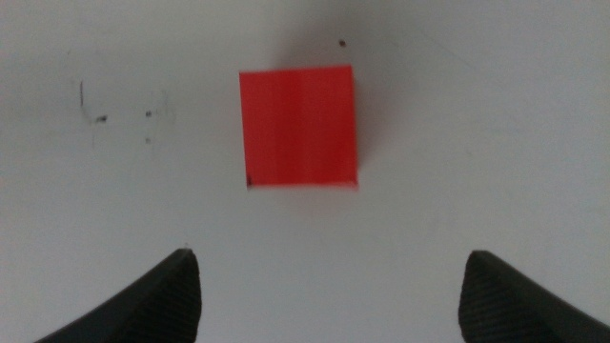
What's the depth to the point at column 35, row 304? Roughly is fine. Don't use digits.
twenty-seven centimetres
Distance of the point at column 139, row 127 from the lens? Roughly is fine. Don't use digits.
twenty-five centimetres
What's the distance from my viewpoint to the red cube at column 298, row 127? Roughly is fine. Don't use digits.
eighteen centimetres
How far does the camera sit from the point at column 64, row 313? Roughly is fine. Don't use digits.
twenty-six centimetres
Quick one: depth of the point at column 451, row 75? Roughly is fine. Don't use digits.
twenty-three centimetres
